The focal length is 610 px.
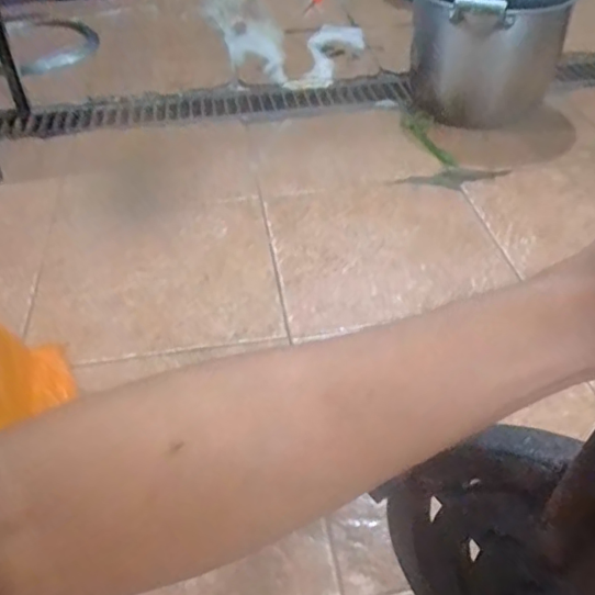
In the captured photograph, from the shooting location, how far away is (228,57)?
1802 mm

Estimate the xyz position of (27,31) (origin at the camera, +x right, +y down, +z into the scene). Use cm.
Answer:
(-82.7, -81.7, 192.8)

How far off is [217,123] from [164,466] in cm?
140.1

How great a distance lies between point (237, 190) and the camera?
1216 mm

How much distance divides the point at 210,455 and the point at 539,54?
4.516 ft

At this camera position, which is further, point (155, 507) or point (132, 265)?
point (132, 265)

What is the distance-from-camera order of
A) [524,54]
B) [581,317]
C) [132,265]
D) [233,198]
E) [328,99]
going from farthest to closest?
1. [328,99]
2. [524,54]
3. [233,198]
4. [132,265]
5. [581,317]

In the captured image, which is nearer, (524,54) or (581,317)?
(581,317)

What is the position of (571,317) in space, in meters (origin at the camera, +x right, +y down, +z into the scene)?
(0.102, 0.008, 0.224)

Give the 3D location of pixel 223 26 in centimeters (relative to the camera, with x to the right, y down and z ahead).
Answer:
(-23.7, -86.8, 199.5)

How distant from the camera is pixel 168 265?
3.454 feet

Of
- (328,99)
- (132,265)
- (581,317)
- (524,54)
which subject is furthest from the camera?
(328,99)

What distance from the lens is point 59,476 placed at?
0.23m

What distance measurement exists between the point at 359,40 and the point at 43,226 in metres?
1.13

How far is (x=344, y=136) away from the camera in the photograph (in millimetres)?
1420

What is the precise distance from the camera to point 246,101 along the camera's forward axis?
160.6 centimetres

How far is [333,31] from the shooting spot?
6.106ft

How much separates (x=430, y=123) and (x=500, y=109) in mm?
167

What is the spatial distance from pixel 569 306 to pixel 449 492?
0.28m

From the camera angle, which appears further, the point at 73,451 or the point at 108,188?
the point at 108,188

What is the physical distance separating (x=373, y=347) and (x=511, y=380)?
0.177ft

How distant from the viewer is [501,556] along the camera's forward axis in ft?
1.51

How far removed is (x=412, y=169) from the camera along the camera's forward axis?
4.229ft
